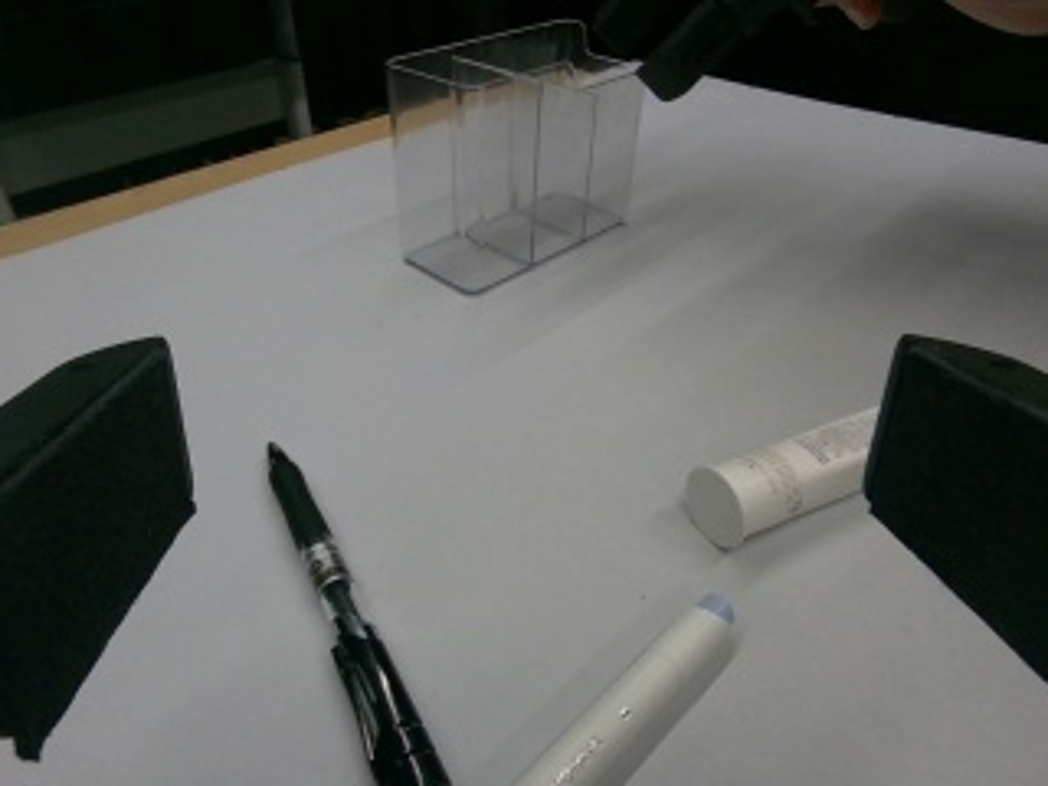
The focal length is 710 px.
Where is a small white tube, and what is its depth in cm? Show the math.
Pixel: (751, 492)
Opposite edges: (778, 448), (801, 513)
Span in pixels = √((801 - 778)² + (513 - 448)²) = 69 px
Physical span ≈ 2.1 cm
Depth = focal length · physical span / span in pixels = 710 · 2.1 / 69 = 21.6 cm
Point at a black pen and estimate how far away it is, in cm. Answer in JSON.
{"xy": [401, 751], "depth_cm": 17.3}
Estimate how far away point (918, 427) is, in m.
0.081
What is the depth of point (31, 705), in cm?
6.1
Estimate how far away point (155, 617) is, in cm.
21.5
